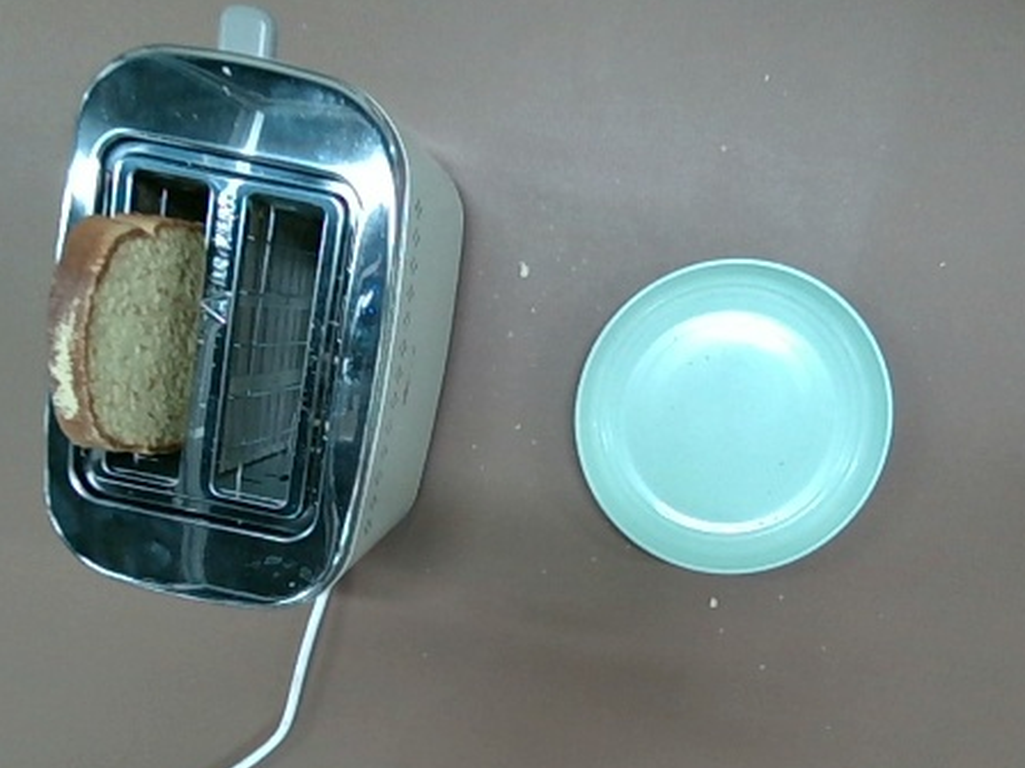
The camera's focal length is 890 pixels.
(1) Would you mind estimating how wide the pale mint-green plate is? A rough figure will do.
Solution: 197 millimeters
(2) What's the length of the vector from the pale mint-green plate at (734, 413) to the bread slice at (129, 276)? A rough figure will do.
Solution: 356 millimeters
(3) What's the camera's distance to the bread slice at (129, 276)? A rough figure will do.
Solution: 370 millimeters
